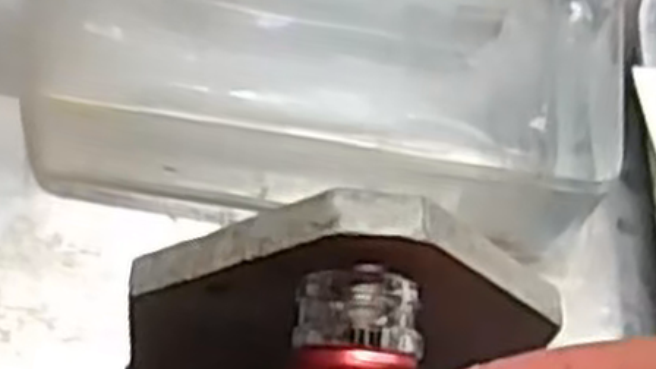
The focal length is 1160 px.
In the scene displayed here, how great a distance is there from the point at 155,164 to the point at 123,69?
0.03 m

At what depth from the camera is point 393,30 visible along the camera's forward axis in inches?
13.71

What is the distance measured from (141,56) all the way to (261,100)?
3.7cm

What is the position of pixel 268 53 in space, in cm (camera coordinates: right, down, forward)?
(-1.7, -3.8, 33.8)

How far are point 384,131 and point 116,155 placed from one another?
3.13 inches

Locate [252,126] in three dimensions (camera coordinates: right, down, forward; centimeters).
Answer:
(-2.2, -1.7, 33.4)

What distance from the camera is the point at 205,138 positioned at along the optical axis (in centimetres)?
33.7

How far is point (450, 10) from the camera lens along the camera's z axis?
0.35m

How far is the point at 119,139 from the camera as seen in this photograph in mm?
340

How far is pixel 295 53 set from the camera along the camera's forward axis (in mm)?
339

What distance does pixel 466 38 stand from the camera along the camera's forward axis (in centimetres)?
35.2

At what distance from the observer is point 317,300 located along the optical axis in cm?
23.5

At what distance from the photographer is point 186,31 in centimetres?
33.9

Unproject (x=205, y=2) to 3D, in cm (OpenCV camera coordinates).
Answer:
(-3.6, -5.4, 34.4)

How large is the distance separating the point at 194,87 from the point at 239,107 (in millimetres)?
14

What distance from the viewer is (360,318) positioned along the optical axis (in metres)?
0.23
